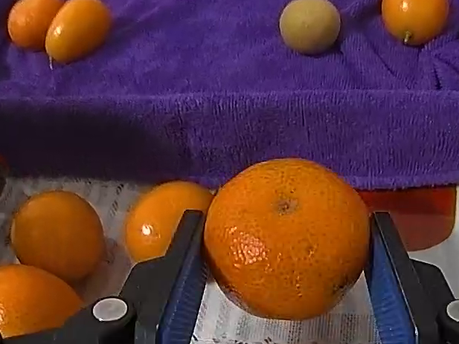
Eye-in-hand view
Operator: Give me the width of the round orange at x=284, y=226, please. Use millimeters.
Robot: 39
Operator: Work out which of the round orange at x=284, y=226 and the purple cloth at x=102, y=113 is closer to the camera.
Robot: round orange
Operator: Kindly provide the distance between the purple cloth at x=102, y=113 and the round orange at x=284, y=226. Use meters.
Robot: 0.094
